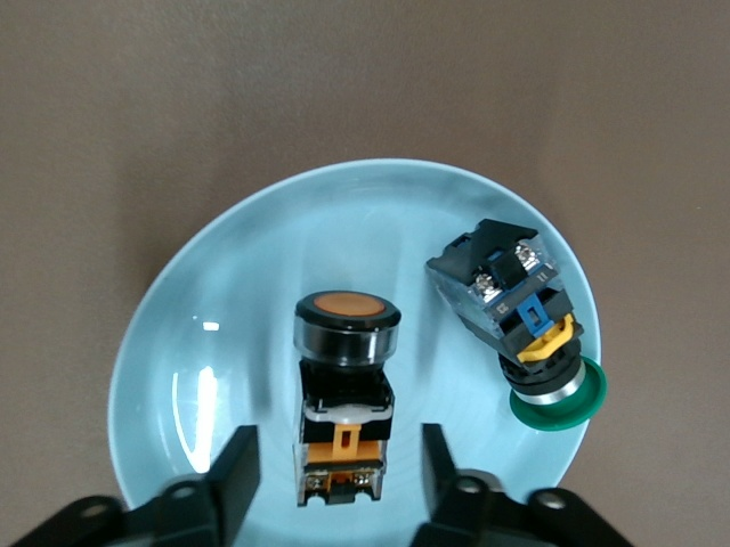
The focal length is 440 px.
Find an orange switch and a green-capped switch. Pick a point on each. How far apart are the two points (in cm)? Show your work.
Orange switch: pixel (343, 376), depth ≈ 13.9 cm
Green-capped switch: pixel (524, 325), depth ≈ 14.5 cm
Offset in the image plane ≈ 6.1 cm
Depth offset = 14.5 - 13.9 = 0.6 cm
Straight-line distance = √(offset in the image plane² + depth offset²) = √(6.1² + 0.6²) = 6.1 cm
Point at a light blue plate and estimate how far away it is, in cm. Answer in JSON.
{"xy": [228, 331], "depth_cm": 15.8}
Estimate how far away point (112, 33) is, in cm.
12.8
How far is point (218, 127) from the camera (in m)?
0.14
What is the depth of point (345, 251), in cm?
16.0
